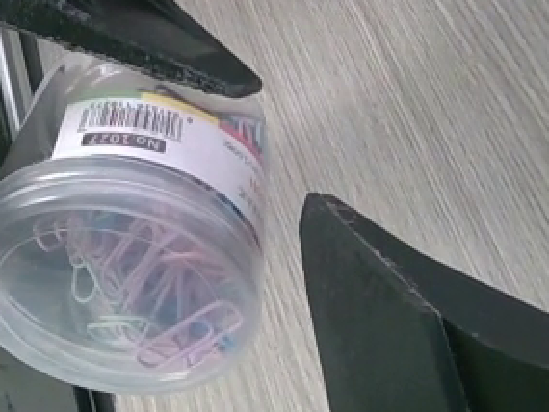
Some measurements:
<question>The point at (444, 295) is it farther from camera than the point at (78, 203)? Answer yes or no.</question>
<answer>no</answer>
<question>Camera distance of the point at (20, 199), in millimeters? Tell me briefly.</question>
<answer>Roughly 131 millimeters.</answer>
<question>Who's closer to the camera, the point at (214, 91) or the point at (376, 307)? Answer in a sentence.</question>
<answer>I'd say the point at (376, 307).</answer>
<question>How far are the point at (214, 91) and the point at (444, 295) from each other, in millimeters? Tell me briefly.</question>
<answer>~75 millimeters</answer>
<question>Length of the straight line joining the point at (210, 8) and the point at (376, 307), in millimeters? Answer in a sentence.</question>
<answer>That's roughly 358 millimeters.</answer>
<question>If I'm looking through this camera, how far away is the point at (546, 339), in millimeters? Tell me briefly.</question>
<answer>Around 85 millimeters.</answer>
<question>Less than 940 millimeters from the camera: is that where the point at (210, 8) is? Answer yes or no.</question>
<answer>yes</answer>
